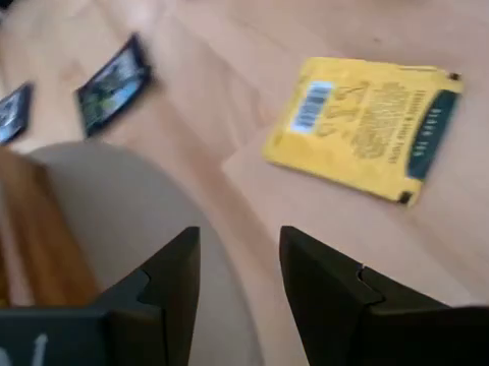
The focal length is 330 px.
Prompt: From this photo, how wide is the yellow sachet near (357,135), in centimeters? Number only.
Response: 7.2

Prompt: What's the camera depth reading for the yellow sachet near (357,135), in centimeters? Number only.
Response: 15.4

